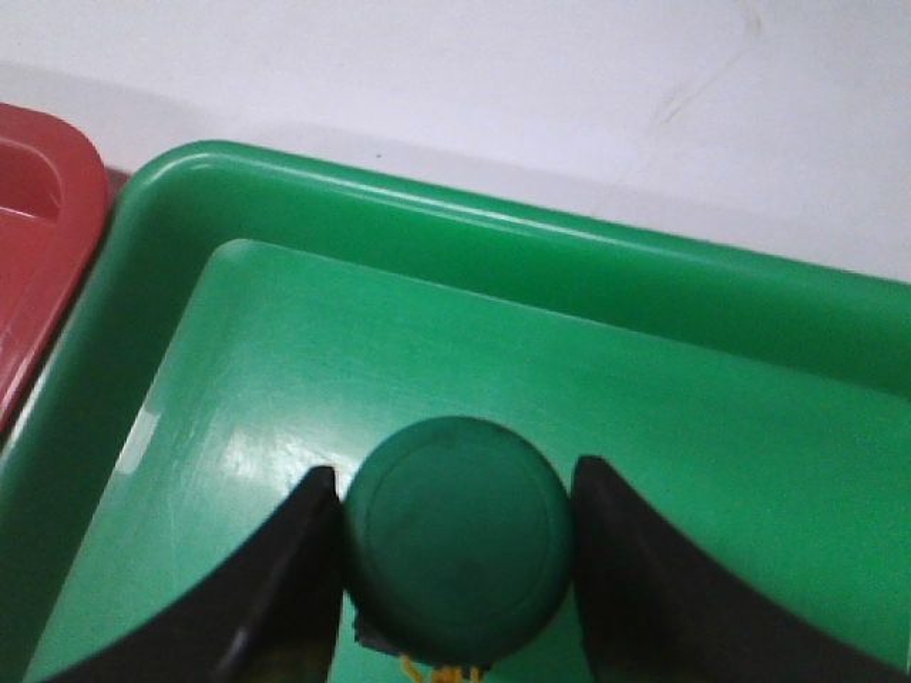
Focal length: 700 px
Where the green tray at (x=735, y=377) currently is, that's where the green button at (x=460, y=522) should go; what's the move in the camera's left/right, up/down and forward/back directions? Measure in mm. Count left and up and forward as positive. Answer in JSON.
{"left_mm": -77, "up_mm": 17, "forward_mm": 84}
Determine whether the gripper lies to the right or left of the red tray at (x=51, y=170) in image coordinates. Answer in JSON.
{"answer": "right"}
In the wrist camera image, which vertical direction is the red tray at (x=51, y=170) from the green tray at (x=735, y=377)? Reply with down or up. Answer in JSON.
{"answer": "up"}
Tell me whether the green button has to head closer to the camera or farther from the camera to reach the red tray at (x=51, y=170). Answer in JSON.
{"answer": "farther"}
